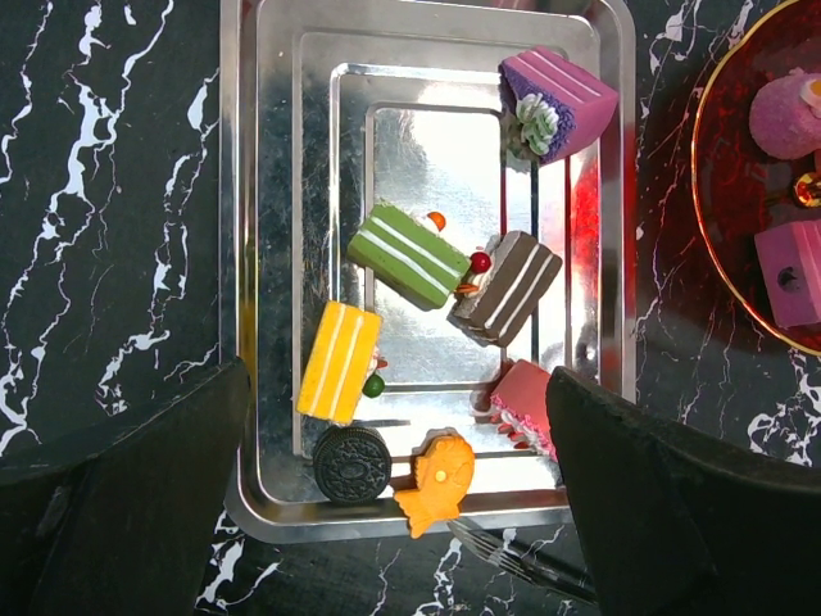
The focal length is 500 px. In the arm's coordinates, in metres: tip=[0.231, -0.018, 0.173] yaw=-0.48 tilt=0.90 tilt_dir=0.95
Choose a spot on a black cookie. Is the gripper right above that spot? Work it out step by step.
Black cookie: pixel (352, 456)
Going straight down, the gripper lands at: (359, 349)
Error right in the image ≈ -0.003 m
Error up in the image ≈ -0.063 m
Image right, in the arm's axes = (cos(yaw), sin(yaw)) = (cos(-0.48), sin(-0.48)) = (0.887, -0.462)
Image up, in the arm's axes = (-sin(yaw), cos(yaw)) = (0.462, 0.887)
Move = error right × image right + error up × image up = -0.003 × (0.887, -0.462) + (-0.063) × (0.462, 0.887) = (-0.032, -0.054) m
Target = tip + move = (0.231, -0.018) + (-0.032, -0.054) = (0.199, -0.072) m
Distance to move = √((-0.032)² + (-0.054)²) = 0.063 m
Lined up (within 0.02 m)? 0.063 ≥ 0.02, so no
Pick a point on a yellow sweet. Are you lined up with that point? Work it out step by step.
Yellow sweet: pixel (335, 377)
Going straight down, the gripper lands at: (359, 349)
Error right in the image ≈ -0.014 m
Error up in the image ≈ -0.015 m
Image right, in the arm's axes = (cos(yaw), sin(yaw)) = (cos(-0.48), sin(-0.48)) = (0.887, -0.462)
Image up, in the arm's axes = (-sin(yaw), cos(yaw)) = (0.462, 0.887)
Move = error right × image right + error up × image up = -0.014 × (0.887, -0.462) + (-0.015) × (0.462, 0.887) = (-0.019, -0.007) m
Target = tip + move = (0.231, -0.018) + (-0.019, -0.007) = (0.212, -0.025) m
Distance to move = √((-0.019)² + (-0.007)²) = 0.02025 m
Lined up (within 0.02 m)? 0.02025 ≥ 0.02, so no
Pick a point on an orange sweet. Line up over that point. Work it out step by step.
Orange sweet: pixel (445, 467)
Going straight down, the gripper lands at: (359, 349)
Error right in the image ≈ 0.052 m
Error up in the image ≈ -0.071 m
Image right, in the arm's axes = (cos(yaw), sin(yaw)) = (cos(-0.48), sin(-0.48)) = (0.887, -0.462)
Image up, in the arm's axes = (-sin(yaw), cos(yaw)) = (0.462, 0.887)
Move = error right × image right + error up × image up = 0.052 × (0.887, -0.462) + (-0.071) × (0.462, 0.887) = (0.013, -0.087) m
Target = tip + move = (0.231, -0.018) + (0.013, -0.087) = (0.244, -0.105) m
Distance to move = √(0.013² + (-0.087)²) = 0.088 m
Already lined up (within 0.02 m)? 0.088 ≥ 0.02, so no
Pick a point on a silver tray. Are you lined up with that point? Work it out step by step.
Silver tray: pixel (361, 102)
Going straight down, the gripper lands at: (359, 349)
Error right in the image ≈ 0.003 m
Error up in the image ≈ 0.150 m
Image right, in the arm's axes = (cos(yaw), sin(yaw)) = (cos(-0.48), sin(-0.48)) = (0.887, -0.462)
Image up, in the arm's axes = (-sin(yaw), cos(yaw)) = (0.462, 0.887)
Move = error right × image right + error up × image up = 0.003 × (0.887, -0.462) + 0.150 × (0.462, 0.887) = (0.072, 0.132) m
Target = tip + move = (0.231, -0.018) + (0.072, 0.132) = (0.303, 0.114) m
Distance to move = √(0.072² + 0.132²) = 0.150 m
Lined up (within 0.02 m)? 0.150 ≥ 0.02, so no
